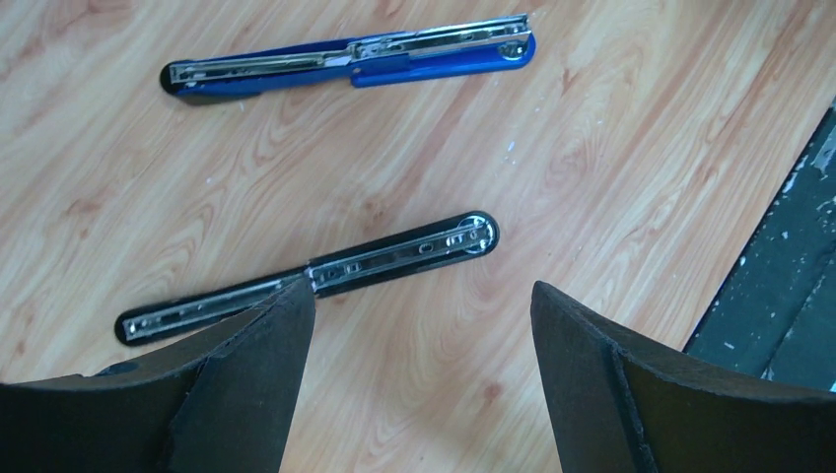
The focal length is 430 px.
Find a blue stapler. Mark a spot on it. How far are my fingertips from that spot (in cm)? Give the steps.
Where the fingertips would meet: at (421, 290), depth ≈ 14.9 cm
Blue stapler: at (486, 46), depth ≈ 33.4 cm
Forward = object depth - fingertip depth = 33.4 - 14.9 = 18.5 cm
Right of the fingertips ≈ 4.9 cm
Down from the fingertips ≈ -17.0 cm
Total distance = sqrt(forward^2 + right^2 + down^2) = sqrt(18.5^2 + 4.9^2 + (-17.0)^2) = 25.6 cm
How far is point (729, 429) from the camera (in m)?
0.054
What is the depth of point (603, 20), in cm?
35.9
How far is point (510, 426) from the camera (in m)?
0.338
